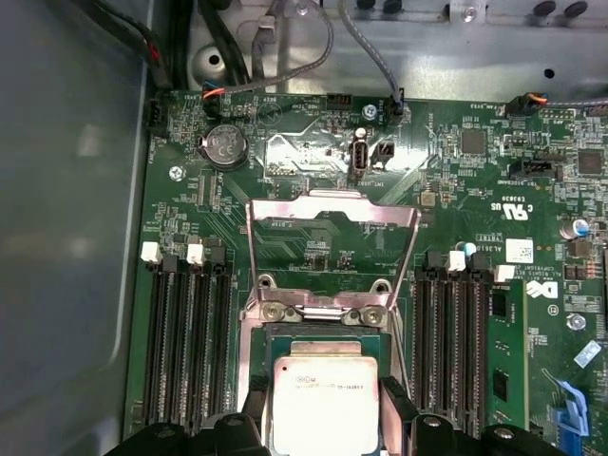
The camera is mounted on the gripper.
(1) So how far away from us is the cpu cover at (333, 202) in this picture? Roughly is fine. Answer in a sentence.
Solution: The picture puts the cpu cover at (333, 202) at a depth of 128 millimeters.
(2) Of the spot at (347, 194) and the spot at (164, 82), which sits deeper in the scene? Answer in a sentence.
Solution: As for the spot at (347, 194) and the spot at (164, 82), the farther away is the spot at (164, 82).
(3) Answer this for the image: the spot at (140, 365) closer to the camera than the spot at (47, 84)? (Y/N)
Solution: N
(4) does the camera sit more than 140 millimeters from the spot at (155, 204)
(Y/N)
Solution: Y
